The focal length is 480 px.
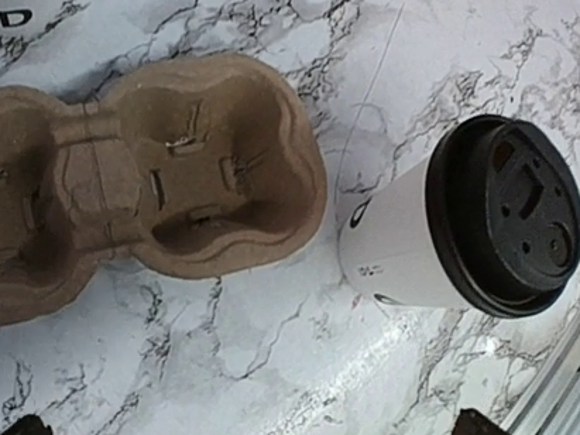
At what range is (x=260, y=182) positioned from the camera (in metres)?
0.249

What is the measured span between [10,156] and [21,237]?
4.1 centimetres

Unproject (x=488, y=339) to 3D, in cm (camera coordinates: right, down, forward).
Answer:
(14.0, 8.5, 30.8)

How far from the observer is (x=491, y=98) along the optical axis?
0.364 metres

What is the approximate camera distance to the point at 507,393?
30.7 centimetres

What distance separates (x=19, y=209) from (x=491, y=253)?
0.700 ft

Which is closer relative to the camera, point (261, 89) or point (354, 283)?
point (261, 89)

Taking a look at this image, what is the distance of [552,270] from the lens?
0.176 meters

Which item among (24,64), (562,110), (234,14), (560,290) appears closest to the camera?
(560,290)

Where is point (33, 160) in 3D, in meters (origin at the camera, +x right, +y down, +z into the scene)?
(-0.123, -0.027, 0.206)

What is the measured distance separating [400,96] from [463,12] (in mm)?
136

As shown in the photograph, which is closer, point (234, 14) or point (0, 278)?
point (0, 278)

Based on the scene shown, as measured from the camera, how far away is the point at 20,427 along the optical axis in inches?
3.23

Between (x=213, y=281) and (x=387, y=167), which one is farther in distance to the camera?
(x=387, y=167)

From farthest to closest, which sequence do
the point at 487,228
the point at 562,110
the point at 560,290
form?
1. the point at 562,110
2. the point at 560,290
3. the point at 487,228

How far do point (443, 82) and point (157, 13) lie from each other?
8.47 inches

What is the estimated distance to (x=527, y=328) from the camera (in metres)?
0.326

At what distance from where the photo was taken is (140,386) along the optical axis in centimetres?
21.9

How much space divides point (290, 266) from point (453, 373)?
0.135 metres

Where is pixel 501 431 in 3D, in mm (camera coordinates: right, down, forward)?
(43, 43, 84)

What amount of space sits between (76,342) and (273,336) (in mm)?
102

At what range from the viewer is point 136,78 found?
0.206 m

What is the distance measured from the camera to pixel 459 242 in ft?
0.568
